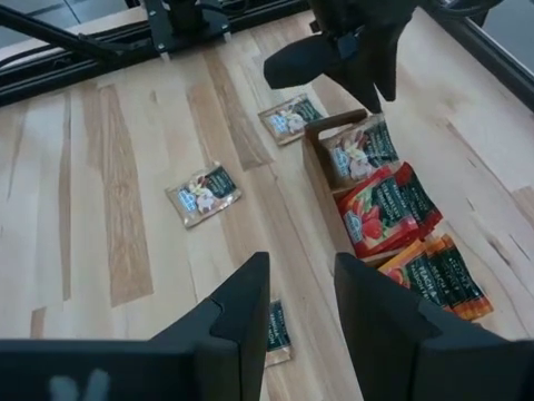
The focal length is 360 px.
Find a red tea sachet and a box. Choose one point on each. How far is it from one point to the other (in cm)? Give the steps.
Red tea sachet: at (379, 221), depth ≈ 32.7 cm
Box: at (329, 194), depth ≈ 35.8 cm
Difference in the image plane ≈ 4.7 cm
Depth difference = 35.8 - 32.7 = 3.1 cm
Total distance = √(difference in the image plane² + depth difference²) = √(4.7² + 3.1²) = 5.6 cm
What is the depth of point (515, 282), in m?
0.337
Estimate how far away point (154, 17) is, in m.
0.617
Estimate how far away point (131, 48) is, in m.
0.582
